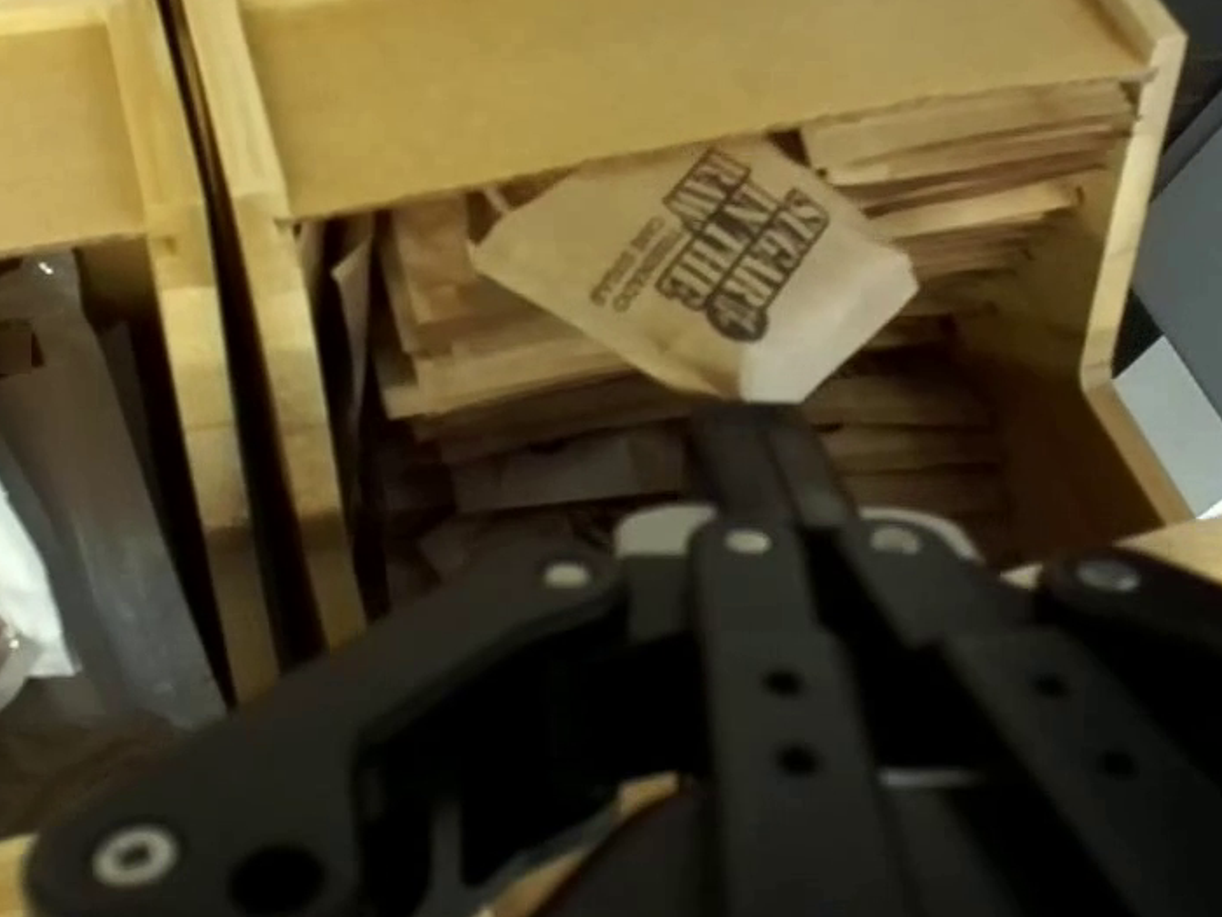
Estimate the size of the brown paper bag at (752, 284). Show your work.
Real size ≈ 5.0 cm
Edges: (571, 174), (858, 348)
Size in pixels = √((858 − 571)² + (348 − 174)²) = 336 px
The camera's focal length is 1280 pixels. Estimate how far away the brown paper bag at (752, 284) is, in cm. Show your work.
Depth = focal length × real size / size in pixels = 1280 × 5.0 / 336 = 19.0 cm
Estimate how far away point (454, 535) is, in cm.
26.4
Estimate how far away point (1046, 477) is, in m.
0.268
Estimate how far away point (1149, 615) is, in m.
0.113
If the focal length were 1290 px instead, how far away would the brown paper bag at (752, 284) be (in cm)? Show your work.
Depth = focal length × real size / size in pixels = 1290 × 5.0 / 336 = 19.2 cm
